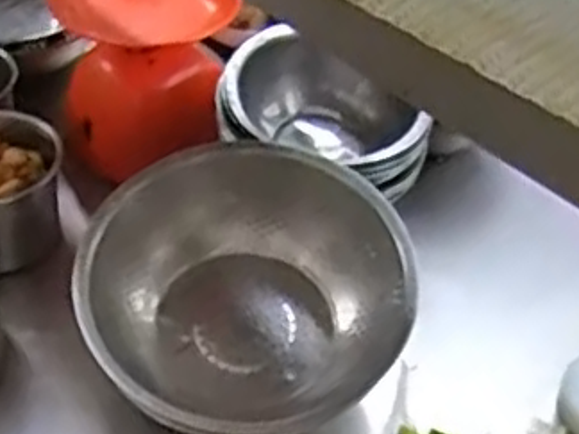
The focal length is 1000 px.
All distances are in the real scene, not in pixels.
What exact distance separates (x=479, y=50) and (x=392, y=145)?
0.412 meters

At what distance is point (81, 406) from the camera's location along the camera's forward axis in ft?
2.501

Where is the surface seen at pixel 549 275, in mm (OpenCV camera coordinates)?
(227, 51, 884)

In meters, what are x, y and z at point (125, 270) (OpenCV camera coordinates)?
(-0.121, 0.040, 0.740)

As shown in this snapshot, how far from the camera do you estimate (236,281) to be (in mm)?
786

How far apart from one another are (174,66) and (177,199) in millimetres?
203

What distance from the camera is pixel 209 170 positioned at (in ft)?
2.455

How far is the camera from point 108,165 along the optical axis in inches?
37.04

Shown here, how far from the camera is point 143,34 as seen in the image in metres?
0.890

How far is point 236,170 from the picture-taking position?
29.64 inches

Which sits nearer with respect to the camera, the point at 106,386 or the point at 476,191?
the point at 106,386

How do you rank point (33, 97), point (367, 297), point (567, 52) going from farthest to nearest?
point (33, 97), point (367, 297), point (567, 52)

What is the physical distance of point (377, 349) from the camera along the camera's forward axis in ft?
2.285

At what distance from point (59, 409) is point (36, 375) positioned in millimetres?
38

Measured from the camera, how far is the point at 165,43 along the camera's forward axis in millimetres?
883

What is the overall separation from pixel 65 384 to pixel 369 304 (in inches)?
9.61

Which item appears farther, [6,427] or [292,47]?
[292,47]

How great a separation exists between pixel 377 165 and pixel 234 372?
7.70 inches

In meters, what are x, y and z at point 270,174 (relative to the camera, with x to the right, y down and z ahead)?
(-0.014, -0.033, 0.757)

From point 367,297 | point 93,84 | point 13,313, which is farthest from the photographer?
point 93,84

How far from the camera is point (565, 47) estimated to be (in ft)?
1.237

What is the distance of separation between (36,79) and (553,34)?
762 millimetres

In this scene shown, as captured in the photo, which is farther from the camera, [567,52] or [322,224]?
[322,224]
